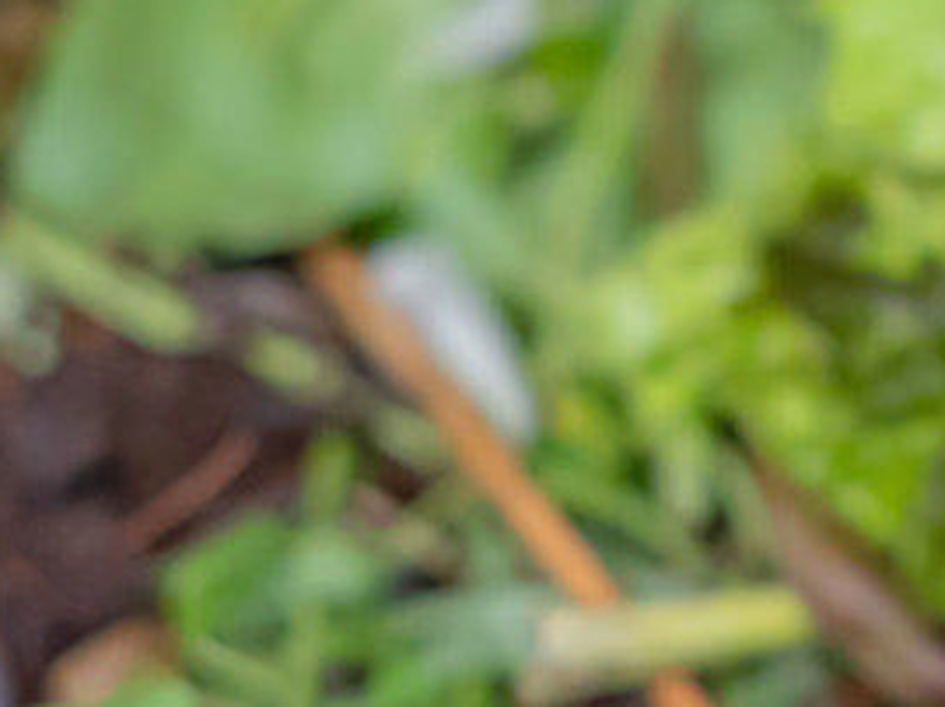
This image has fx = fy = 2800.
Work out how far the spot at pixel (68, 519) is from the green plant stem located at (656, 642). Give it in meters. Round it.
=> About 0.09 meters
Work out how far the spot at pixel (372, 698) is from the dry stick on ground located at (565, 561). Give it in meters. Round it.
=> About 0.04 meters
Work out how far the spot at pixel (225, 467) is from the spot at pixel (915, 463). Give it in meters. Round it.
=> About 0.11 meters
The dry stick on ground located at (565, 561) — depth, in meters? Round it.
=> About 0.40 meters
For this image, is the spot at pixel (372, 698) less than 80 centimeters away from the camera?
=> Yes
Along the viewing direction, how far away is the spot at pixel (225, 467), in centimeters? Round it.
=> About 42 centimeters
